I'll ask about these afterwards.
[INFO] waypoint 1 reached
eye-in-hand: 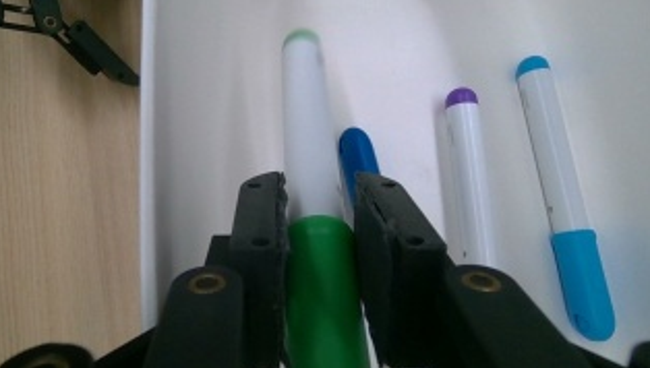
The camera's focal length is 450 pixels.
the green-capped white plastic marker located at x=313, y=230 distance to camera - 3.8 inches.
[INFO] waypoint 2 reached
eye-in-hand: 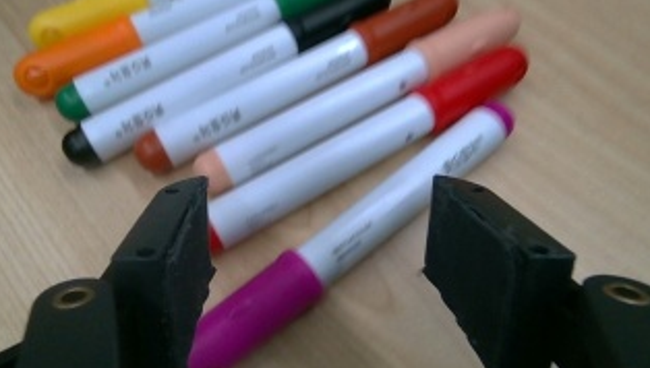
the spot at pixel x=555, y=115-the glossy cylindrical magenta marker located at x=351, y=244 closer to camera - The glossy cylindrical magenta marker located at x=351, y=244.
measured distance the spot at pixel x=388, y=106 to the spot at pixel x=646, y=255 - 3.8 inches.
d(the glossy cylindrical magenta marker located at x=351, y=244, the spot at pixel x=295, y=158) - 1.3 inches.
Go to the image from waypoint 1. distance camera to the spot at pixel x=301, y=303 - 3.4 inches.
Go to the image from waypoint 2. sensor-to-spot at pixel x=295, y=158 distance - 5.8 inches.
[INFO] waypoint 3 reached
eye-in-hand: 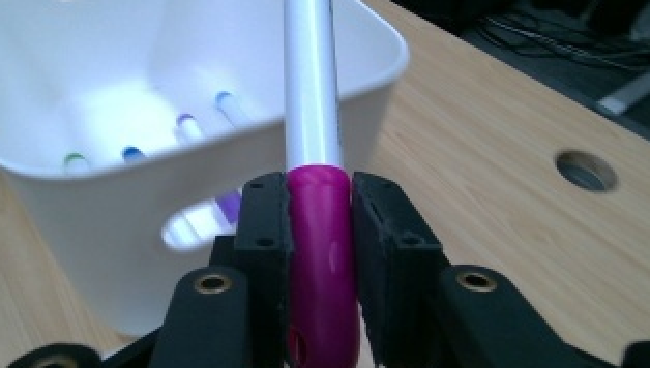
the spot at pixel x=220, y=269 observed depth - 2.7 inches.
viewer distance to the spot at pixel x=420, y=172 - 14.4 inches.
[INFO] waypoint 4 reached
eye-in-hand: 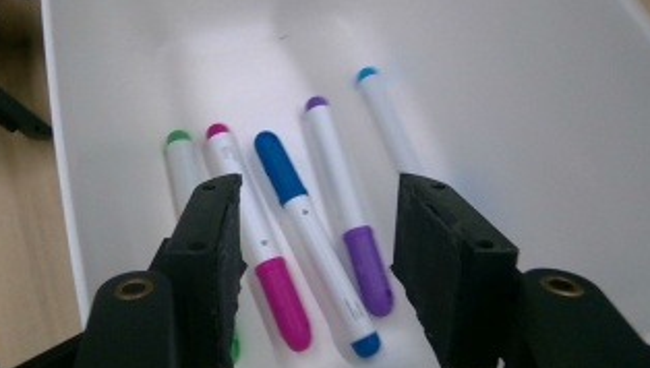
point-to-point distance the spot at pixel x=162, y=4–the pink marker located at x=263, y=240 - 6.4 inches.
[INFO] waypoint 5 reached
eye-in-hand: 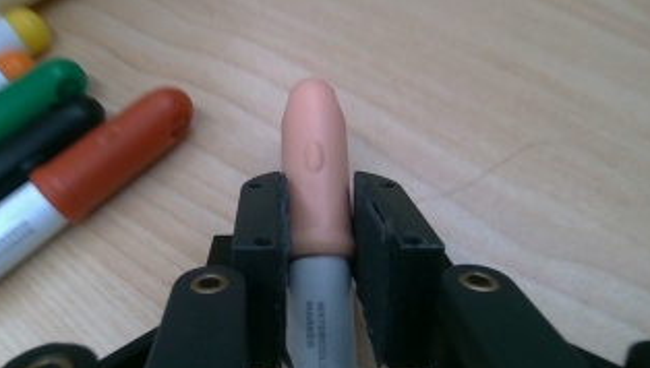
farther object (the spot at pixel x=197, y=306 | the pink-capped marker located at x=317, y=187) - The pink-capped marker located at x=317, y=187.
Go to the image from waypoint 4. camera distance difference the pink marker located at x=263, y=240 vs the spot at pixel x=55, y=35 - 4.5 inches.
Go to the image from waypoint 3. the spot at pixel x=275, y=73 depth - 13.3 inches.
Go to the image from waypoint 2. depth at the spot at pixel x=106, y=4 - 6.5 inches.
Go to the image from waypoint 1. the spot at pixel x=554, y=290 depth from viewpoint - 8.6 inches.
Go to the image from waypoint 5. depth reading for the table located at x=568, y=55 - 6.2 inches.
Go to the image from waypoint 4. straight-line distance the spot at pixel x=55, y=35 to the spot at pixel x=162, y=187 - 5.2 inches.
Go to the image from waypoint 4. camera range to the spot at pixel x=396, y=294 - 9.9 inches.
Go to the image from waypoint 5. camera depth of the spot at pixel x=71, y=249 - 4.6 inches.
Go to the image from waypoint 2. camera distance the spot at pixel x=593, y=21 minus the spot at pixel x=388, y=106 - 1.4 inches.
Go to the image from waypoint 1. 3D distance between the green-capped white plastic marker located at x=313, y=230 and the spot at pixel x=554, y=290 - 6.6 inches.
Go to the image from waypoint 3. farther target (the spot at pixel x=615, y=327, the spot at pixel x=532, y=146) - The spot at pixel x=532, y=146.
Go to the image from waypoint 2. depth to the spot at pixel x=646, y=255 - 6.1 inches.
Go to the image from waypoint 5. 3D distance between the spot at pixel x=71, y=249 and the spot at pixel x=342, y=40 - 4.3 inches.
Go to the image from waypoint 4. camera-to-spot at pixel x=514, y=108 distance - 8.6 inches.
